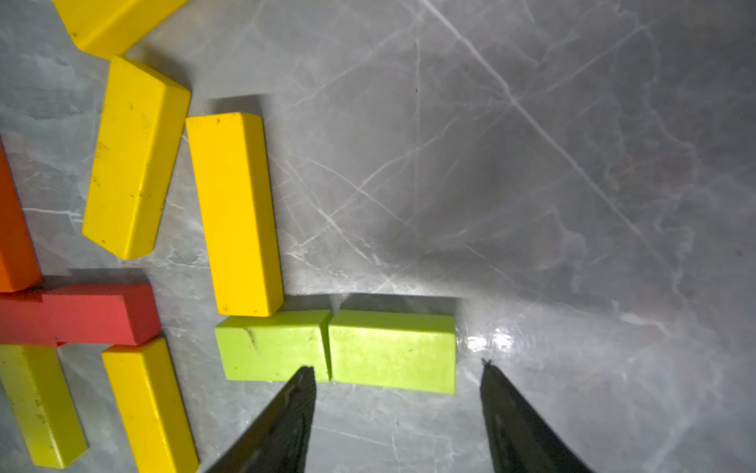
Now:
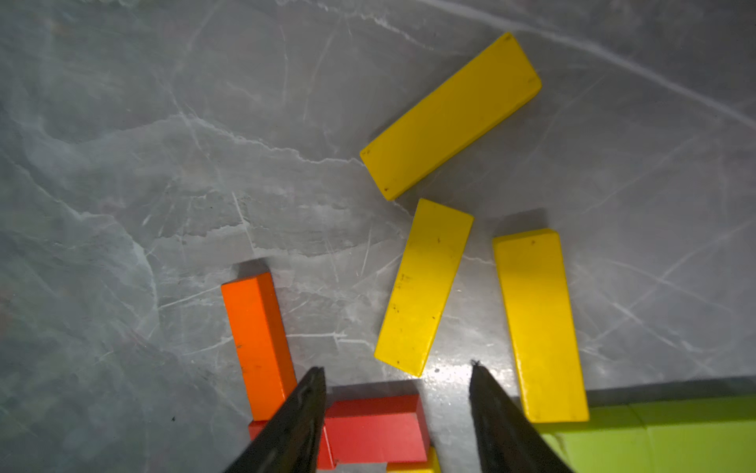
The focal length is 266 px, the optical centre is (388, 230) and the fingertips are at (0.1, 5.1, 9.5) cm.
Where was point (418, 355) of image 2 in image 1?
[122, 236]
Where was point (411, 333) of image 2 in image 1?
[112, 210]
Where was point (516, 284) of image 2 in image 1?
[205, 169]
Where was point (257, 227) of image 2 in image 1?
out of view
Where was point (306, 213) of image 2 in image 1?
[28, 65]
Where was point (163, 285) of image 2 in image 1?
out of view
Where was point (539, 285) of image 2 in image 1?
[226, 173]
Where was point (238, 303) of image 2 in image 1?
out of view
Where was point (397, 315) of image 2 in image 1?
[98, 189]
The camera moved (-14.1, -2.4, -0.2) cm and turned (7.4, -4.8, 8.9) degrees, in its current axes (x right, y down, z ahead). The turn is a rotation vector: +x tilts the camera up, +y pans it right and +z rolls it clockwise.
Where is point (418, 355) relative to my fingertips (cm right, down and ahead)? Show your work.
Same point in image 1: (122, 236)
Lens distortion: small
With the camera's turn undone = (122, 236) rotated by (-7.4, 4.8, -8.9) degrees = (165, 306)
Shift in x = 165 − 418 = -253 px
Pixels from centre = 165 − 388 = -223 px
Depth = (focal length × move right − pixels from centre × move ahead) ÷ shift = (266 × (-14.1) − (-223) × (-0.2)) ÷ (-253) = (-3750.6 − 44.6) ÷ (-253) = -3795.2 ÷ (-253) = 15.0 cm
Right of the camera ≈ 1.7 cm
Down from the camera ≈ 6.6 cm
Offset = (right, down, depth) − fingertips = (1.7, 6.6, 15.0) − (0.1, 5.1, 9.5) = (1.6, 1.5, 5.5) cm
Would closing now pinch that exact spot? no
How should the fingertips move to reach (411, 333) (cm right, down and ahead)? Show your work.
Same point in image 1: (112, 210)
Lens distortion: small
With the camera's turn undone = (112, 210) rotated by (-7.4, 4.8, -8.9) degrees = (155, 283)
Shift in x = 155 − 411 = -256 px
Pixels from centre = 155 − 388 = -233 px
Depth = (focal length × move right − pixels from centre × move ahead) ÷ shift = (266 × (-14.1) − (-233) × (-0.2)) ÷ (-256) = (-3750.6 − 46.6) ÷ (-256) = -3797.2 ÷ (-256) = 14.8 cm
Right of the camera ≈ 1.3 cm
Down from the camera ≈ 5.3 cm
Offset = (right, down, depth) − fingertips = (1.3, 5.3, 14.8) − (0.1, 5.1, 9.5) = (1.2, 0.2, 5.3) cm
Would closing now pinch that exact spot? no
